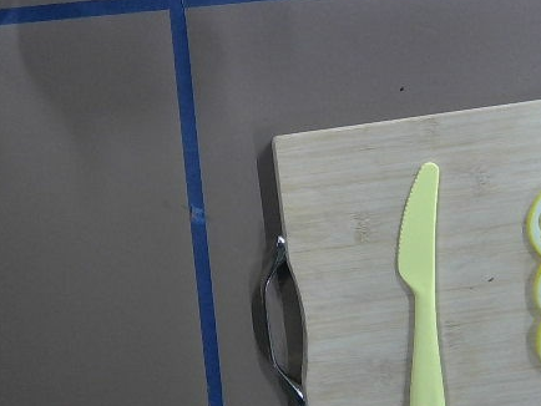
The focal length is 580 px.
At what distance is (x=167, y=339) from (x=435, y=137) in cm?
21.3

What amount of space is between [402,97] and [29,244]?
10.07 inches

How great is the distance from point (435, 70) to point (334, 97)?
66mm

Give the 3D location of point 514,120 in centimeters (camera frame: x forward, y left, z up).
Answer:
(36.1, -14.9, 5.1)

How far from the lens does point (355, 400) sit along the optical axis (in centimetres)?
37.3

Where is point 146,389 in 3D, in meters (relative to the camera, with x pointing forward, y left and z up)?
(0.378, 0.081, -0.123)

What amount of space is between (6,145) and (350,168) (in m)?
0.218

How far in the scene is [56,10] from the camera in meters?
0.359

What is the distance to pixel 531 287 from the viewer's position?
1.212 ft

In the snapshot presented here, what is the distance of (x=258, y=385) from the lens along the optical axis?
14.98 inches

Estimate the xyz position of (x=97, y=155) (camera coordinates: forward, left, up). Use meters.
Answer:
(0.366, 0.110, 0.031)

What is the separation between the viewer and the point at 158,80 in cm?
36.4

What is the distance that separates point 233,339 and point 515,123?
223mm

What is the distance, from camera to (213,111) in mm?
367

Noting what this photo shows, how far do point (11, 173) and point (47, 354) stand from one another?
12.0cm

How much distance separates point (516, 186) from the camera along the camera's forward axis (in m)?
0.364

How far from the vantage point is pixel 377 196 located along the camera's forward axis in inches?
14.24

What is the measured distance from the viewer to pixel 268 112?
368mm
